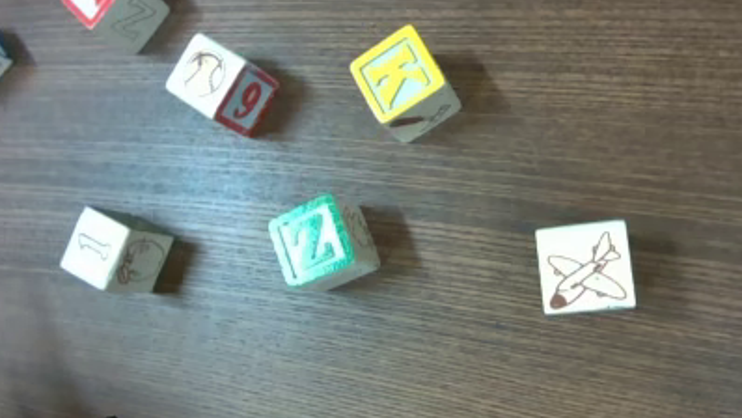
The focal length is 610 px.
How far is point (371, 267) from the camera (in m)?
0.248
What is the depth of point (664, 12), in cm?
23.5
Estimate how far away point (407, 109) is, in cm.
22.9
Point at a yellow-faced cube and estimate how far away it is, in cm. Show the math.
Position in the image: (403, 83)
Endpoints: (378, 45), (430, 129)
Apparent size = √((430 - 378)² + (129 - 45)²) = 99 px
Physical size ≈ 3.9 cm
Depth = focal length · physical size / apparent size = 610 · 3.9 / 99 = 24.0 cm
